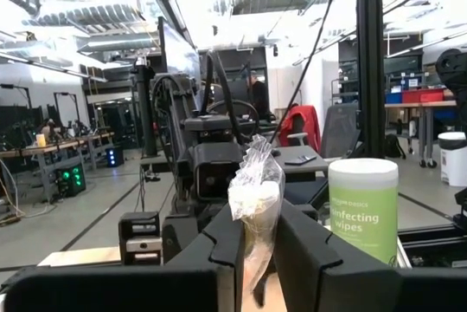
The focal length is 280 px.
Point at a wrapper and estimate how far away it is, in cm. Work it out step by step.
Position in the image: (247, 196)
Edge pixels: (232, 211), (277, 219)
Size in pixels = sqrt((277 - 232)^2 + (219 - 211)^2) = 46 px
Real size: about 1.5 cm
Depth = focal length * real size / size in pixels = 280 * 1.5 / 46 = 9.1 cm
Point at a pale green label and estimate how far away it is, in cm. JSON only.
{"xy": [364, 219], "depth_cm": 43.5}
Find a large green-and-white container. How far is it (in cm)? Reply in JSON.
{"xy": [362, 177], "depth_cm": 42.7}
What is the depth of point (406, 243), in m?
0.58
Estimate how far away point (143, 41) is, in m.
5.36
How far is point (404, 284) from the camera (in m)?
0.04
